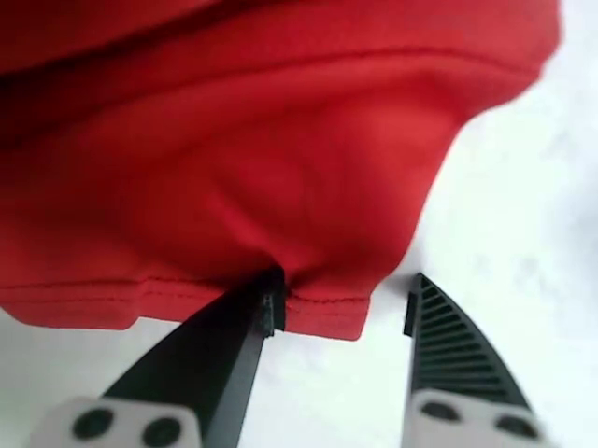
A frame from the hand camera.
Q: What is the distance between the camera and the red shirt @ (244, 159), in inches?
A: About 3.7 in.
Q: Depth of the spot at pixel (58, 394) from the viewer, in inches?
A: The depth is 6.0 in.
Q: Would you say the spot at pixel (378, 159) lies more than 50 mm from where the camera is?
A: yes
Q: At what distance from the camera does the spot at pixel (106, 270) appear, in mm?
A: Around 120 mm.
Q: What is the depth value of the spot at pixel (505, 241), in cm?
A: The camera is 10.5 cm from the spot at pixel (505, 241).
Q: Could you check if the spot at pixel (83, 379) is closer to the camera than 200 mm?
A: yes
